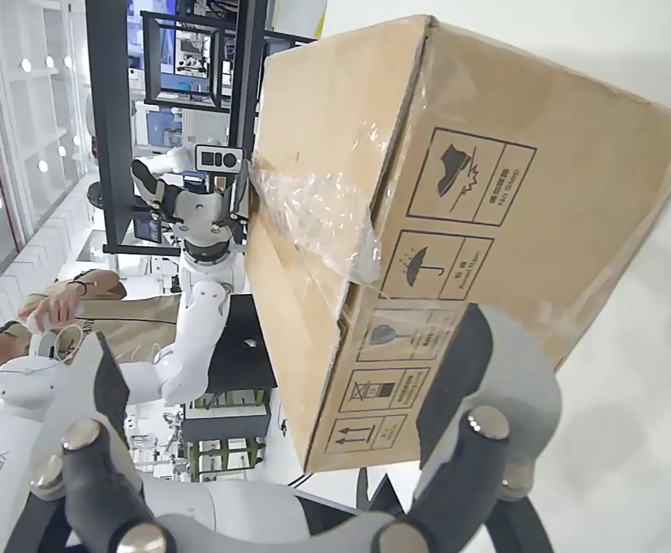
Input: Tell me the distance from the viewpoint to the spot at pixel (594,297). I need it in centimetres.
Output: ~21.7 centimetres
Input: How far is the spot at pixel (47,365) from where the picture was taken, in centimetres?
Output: ~52.6 centimetres
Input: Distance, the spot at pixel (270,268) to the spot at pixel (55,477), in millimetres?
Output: ~265 millimetres
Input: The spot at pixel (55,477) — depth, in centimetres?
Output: ~6.5 centimetres
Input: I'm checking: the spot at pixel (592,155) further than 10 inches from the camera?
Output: no
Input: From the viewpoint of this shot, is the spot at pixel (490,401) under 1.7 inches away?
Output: no
